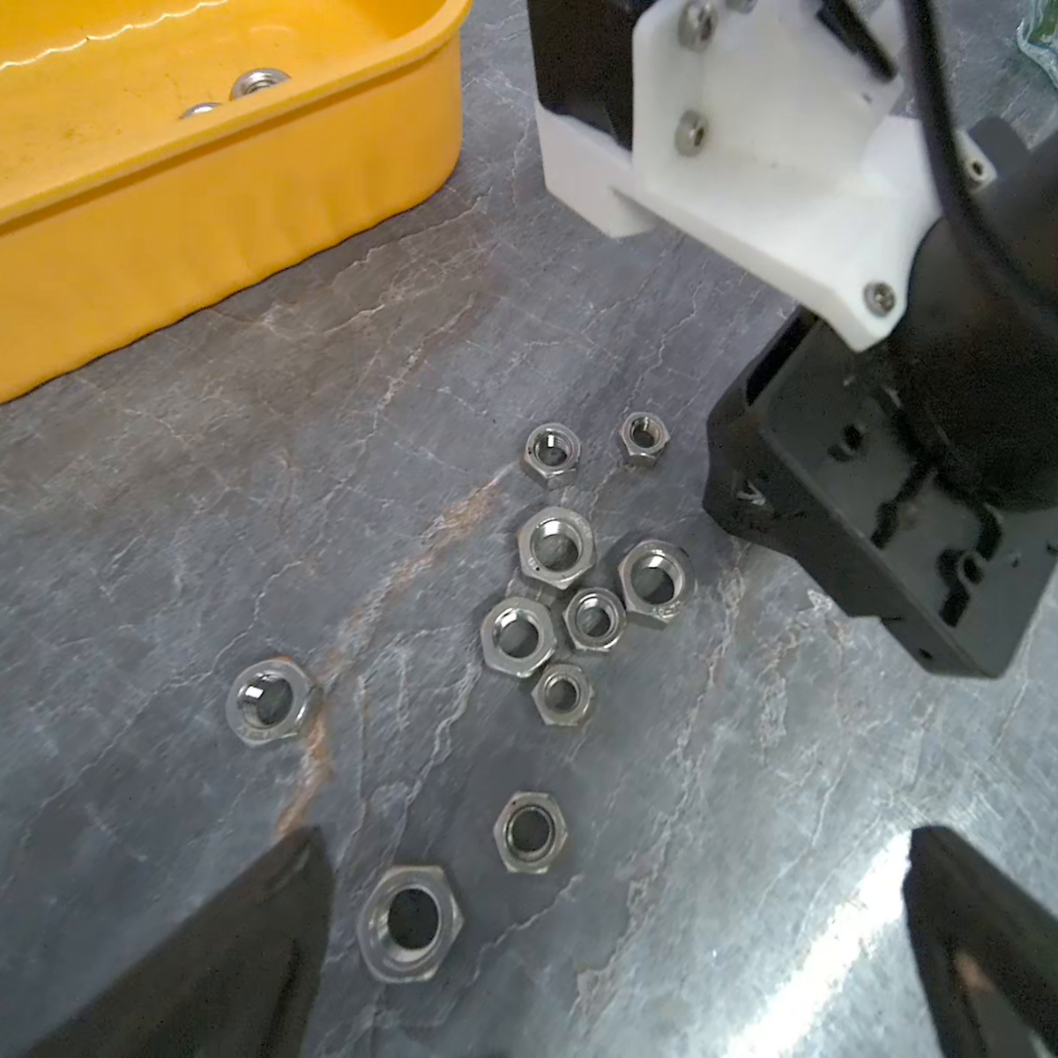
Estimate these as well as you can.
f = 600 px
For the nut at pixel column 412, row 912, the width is 2.8 cm.
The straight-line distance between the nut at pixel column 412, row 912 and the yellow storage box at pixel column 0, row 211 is 19.3 cm.
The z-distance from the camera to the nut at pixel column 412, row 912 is 15.8 cm.
